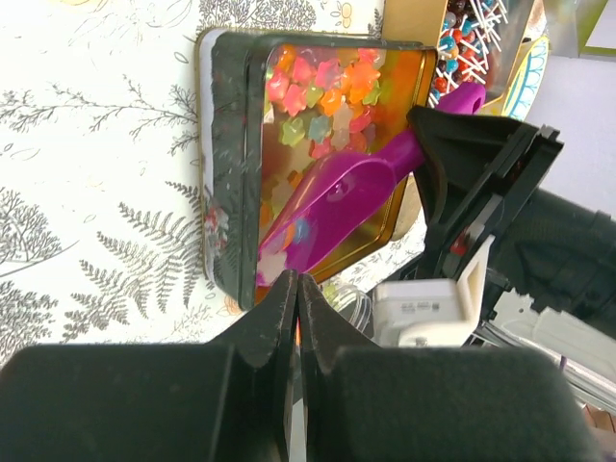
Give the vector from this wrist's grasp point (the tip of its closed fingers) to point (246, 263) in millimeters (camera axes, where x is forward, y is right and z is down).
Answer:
(73, -30, -1)

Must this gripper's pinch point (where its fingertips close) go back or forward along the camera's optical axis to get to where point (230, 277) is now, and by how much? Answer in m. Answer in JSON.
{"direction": "forward", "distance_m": 0.087}

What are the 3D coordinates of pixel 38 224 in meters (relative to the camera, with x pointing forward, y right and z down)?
(0.180, -0.126, -0.005)

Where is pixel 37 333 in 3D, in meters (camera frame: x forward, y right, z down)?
(0.202, -0.143, 0.054)

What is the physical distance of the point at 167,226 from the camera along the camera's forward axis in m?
0.234

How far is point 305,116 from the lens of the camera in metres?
0.247

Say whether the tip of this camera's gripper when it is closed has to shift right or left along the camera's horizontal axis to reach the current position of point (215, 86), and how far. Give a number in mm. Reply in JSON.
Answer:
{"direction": "left", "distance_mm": 42}

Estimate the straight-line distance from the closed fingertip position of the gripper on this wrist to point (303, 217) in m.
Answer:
0.112

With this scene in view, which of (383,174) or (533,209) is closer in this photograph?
(533,209)

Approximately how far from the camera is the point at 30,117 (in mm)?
160

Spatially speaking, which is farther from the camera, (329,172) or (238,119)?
(329,172)

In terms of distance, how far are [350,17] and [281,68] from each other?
0.096 m

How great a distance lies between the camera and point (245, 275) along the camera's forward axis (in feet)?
0.745

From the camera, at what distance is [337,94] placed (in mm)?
256

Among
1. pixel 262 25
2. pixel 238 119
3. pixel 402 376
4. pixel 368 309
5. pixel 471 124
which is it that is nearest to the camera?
pixel 402 376

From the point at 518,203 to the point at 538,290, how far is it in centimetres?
5.3

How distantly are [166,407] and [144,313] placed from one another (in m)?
0.242

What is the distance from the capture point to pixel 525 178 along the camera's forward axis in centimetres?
20.6

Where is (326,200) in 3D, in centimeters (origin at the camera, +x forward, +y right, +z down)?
(27.2, 1.9, -2.4)

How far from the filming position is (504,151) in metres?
0.219

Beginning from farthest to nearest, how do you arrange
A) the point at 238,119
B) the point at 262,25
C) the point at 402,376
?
the point at 262,25 → the point at 238,119 → the point at 402,376

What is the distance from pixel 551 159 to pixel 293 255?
16.7cm

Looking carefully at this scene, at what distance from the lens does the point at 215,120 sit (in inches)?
7.91

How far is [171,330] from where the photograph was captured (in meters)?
0.275

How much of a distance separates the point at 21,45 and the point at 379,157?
0.671 ft

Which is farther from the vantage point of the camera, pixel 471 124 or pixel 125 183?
pixel 471 124

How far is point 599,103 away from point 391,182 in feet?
1.989
